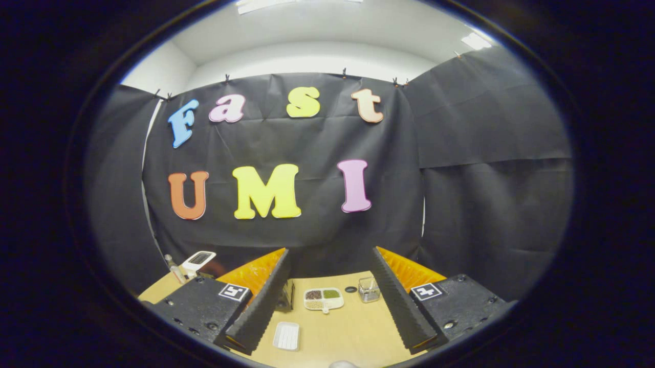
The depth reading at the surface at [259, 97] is 791 millimetres.
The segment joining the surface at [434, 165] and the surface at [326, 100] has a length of 763 millimetres.
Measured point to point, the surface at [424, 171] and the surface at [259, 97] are 1123 millimetres apart.
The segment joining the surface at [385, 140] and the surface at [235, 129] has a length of 861 millimetres.
